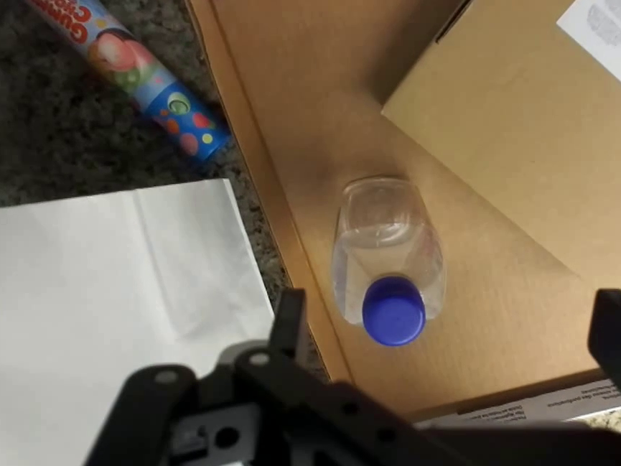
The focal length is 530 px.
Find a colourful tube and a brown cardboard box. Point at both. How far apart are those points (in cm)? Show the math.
Colourful tube: at (156, 92), depth ≈ 35.8 cm
Brown cardboard box: at (573, 159), depth ≈ 35.4 cm
Difference across the image ≈ 28.5 cm
Depth difference = 35.8 − 35.4 = 0.4 cm
Total distance = √(difference across the image² + depth difference²) = √(28.5² + 0.4²) = 28.5 cm
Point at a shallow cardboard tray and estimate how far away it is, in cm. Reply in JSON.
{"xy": [480, 345], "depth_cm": 45.8}
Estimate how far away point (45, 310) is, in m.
0.167
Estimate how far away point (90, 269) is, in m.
0.196
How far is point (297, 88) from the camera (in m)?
0.383
